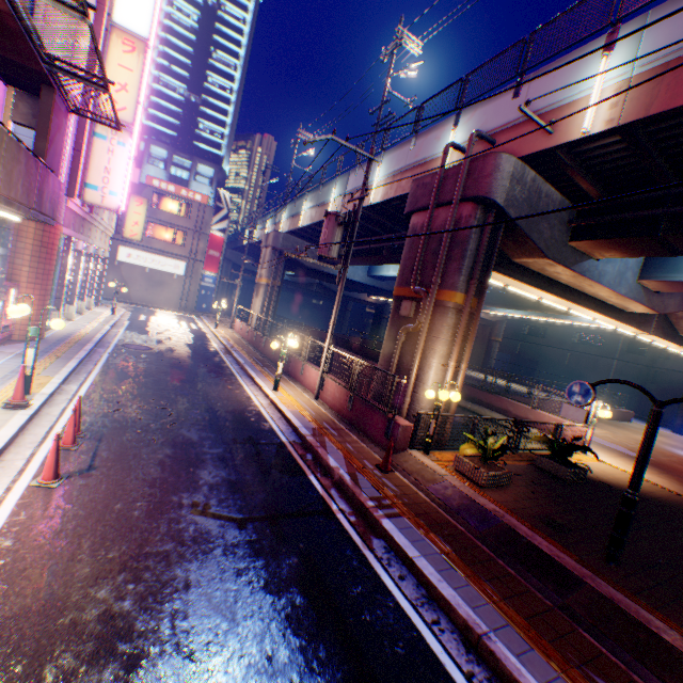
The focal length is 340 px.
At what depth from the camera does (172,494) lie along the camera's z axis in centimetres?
614

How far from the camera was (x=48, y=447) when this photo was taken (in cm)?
670

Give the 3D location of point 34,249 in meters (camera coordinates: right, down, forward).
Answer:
(-11.01, -3.31, 12.25)

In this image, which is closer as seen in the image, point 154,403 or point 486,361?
point 154,403

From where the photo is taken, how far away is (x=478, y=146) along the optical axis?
1162cm

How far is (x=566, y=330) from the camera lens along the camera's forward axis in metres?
47.6

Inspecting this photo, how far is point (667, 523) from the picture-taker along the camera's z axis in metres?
9.05

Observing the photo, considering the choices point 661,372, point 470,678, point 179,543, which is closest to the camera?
point 470,678

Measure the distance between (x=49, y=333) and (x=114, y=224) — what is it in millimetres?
13241

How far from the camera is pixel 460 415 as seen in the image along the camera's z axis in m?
11.0

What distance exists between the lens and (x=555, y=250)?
1170cm

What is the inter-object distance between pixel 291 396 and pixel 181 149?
2463 inches

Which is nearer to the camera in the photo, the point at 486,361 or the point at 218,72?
the point at 486,361

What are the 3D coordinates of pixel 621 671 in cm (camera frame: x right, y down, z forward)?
(358, 422, 436)

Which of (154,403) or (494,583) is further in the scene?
(154,403)

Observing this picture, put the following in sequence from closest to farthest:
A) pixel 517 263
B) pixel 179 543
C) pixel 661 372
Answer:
pixel 179 543
pixel 517 263
pixel 661 372

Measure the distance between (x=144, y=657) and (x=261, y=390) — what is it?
10.6 m

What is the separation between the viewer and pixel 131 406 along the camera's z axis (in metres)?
9.59

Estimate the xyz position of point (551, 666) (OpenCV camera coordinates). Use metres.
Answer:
(2.58, 4.00, 4.20)

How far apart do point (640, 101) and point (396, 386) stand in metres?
9.61

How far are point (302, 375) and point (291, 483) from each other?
8.61 metres

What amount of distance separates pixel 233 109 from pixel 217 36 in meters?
10.9

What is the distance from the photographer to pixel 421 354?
37.5 feet
